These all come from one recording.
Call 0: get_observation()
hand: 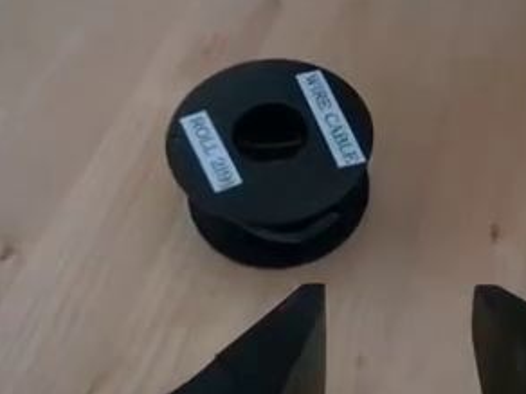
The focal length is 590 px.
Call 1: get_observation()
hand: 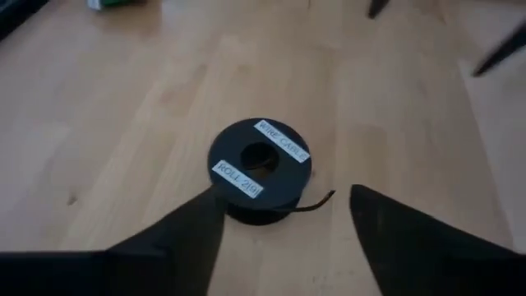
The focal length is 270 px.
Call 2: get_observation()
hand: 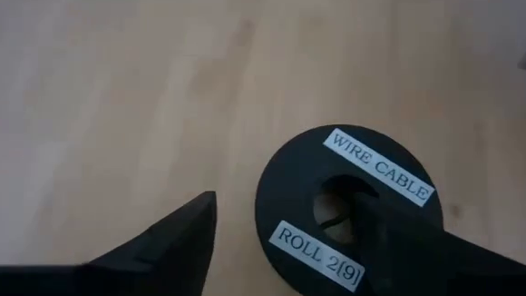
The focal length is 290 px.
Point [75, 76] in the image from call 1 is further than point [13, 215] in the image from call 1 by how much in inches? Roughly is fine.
Roughly 3 inches
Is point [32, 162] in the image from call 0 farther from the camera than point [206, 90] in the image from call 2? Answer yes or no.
Yes
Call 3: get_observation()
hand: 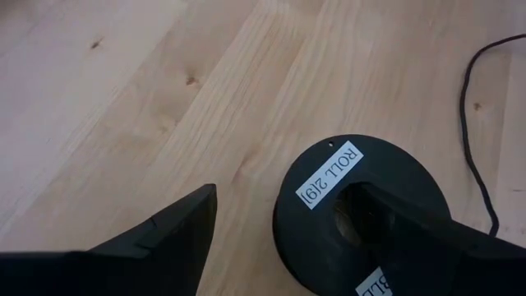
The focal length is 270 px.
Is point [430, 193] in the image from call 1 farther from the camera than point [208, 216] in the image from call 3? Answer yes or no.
Yes
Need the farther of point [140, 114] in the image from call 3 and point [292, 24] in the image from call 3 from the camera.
Point [292, 24] in the image from call 3
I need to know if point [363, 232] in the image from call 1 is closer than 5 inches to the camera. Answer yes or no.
Yes
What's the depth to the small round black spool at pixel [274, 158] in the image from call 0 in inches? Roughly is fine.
Roughly 7 inches
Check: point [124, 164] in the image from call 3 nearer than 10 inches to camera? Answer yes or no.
Yes
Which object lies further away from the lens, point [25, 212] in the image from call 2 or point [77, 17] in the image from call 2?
Point [77, 17] in the image from call 2
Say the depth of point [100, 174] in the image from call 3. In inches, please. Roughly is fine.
Roughly 6 inches
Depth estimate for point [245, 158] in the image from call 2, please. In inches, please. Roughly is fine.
Roughly 6 inches
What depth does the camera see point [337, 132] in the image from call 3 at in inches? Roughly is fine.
Roughly 6 inches
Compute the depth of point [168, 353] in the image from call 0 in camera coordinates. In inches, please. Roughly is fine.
Roughly 8 inches
